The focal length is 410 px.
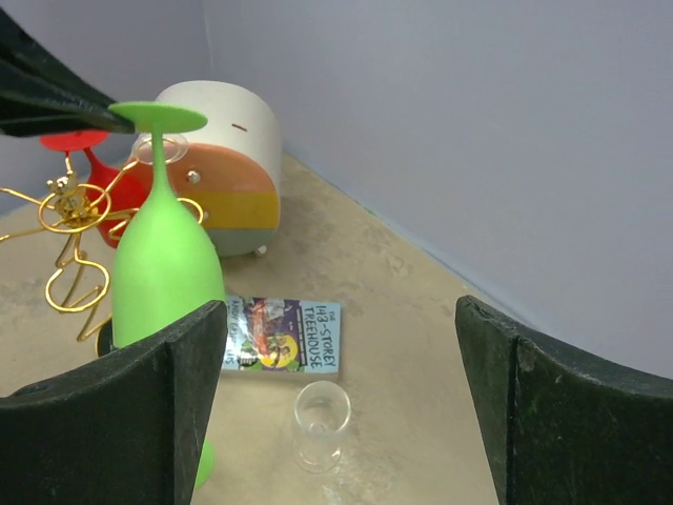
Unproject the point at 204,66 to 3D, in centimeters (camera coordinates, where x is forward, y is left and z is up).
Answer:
(95.2, 32.4, 44.4)

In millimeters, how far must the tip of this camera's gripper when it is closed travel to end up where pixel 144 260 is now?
194

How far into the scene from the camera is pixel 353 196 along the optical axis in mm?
878

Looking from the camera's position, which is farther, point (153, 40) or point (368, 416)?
point (153, 40)

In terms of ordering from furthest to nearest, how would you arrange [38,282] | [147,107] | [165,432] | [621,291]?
1. [38,282]
2. [621,291]
3. [147,107]
4. [165,432]

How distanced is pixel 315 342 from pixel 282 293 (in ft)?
0.393

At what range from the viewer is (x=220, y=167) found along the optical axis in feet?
1.881

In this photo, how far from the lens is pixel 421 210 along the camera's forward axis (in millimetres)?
777

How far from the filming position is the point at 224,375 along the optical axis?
0.614 meters

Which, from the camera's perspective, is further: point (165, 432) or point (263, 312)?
point (263, 312)

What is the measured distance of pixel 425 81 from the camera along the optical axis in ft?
2.052

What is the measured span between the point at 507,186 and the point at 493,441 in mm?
574

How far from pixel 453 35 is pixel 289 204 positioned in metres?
0.435

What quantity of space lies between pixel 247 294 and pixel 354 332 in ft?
0.642

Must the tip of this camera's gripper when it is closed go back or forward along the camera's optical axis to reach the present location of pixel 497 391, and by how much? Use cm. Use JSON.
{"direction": "back", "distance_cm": 3.9}

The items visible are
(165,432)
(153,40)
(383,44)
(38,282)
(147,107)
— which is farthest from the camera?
(153,40)

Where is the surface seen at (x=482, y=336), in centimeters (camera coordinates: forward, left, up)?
(12.3, -4.1, -2.3)

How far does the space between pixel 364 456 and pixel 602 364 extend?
549 mm

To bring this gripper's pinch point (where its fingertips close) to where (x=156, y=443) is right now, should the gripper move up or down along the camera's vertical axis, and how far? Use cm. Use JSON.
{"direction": "down", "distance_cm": 2.6}

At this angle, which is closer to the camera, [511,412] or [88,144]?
[511,412]

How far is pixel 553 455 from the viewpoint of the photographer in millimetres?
81

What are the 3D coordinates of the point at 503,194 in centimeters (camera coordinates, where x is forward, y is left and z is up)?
(63.9, -24.8, 9.9)

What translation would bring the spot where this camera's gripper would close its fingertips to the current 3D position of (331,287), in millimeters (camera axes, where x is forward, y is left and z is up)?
(585, 20, -37)

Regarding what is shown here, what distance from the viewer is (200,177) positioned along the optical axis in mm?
580

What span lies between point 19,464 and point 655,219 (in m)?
0.631

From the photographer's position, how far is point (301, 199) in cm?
86.1

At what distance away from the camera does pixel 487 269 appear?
2.445 feet
